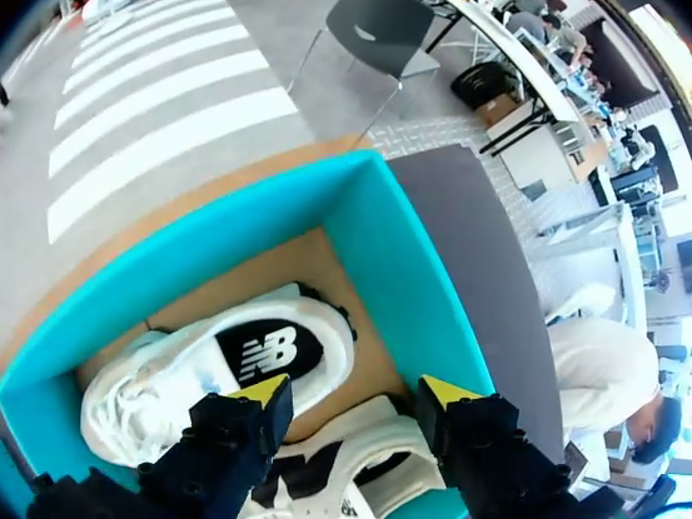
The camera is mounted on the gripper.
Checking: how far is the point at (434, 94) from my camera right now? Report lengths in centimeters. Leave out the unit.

158.9

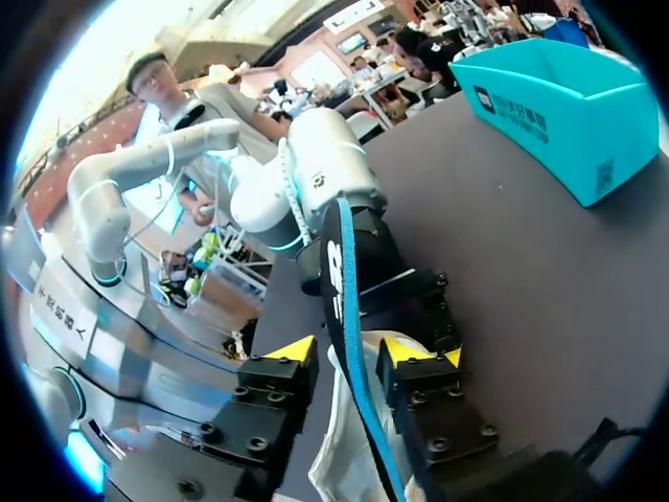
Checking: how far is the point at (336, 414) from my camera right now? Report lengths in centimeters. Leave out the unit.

13.9

